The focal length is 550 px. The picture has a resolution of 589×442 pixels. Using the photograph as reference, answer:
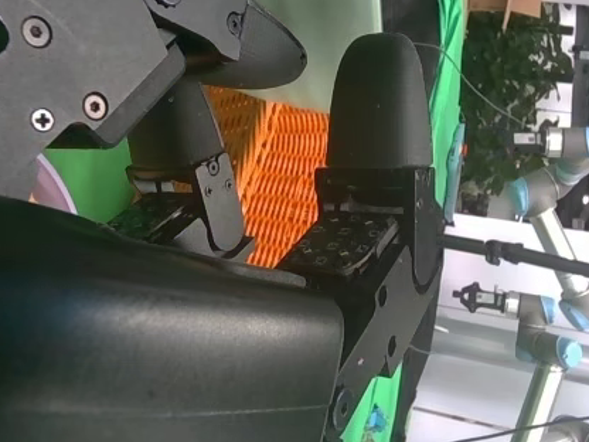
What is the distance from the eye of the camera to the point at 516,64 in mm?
4339

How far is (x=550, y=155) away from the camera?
1.257 m

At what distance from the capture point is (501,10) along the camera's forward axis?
7.639 feet

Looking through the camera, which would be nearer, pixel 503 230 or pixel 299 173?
pixel 299 173

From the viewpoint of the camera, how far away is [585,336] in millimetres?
1692

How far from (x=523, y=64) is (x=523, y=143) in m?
3.529

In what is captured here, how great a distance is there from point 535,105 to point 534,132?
358.0cm

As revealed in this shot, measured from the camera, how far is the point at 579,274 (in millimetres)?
868

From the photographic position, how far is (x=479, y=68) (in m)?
4.480

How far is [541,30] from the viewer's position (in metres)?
4.383

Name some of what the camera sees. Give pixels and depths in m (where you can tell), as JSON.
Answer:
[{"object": "basket", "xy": [276, 163], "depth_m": 0.534}, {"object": "plate", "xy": [40, 184]}]

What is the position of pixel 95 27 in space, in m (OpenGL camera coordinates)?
(-0.036, 0.036, -0.102)

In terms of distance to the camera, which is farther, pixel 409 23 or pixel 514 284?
pixel 514 284

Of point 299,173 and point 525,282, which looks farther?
point 525,282

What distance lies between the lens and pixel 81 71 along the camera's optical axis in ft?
0.330

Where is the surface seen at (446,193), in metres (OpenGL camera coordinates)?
(0.512, 0.093, -1.810)

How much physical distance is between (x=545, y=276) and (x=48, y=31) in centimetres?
207.5

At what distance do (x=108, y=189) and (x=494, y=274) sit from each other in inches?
72.84
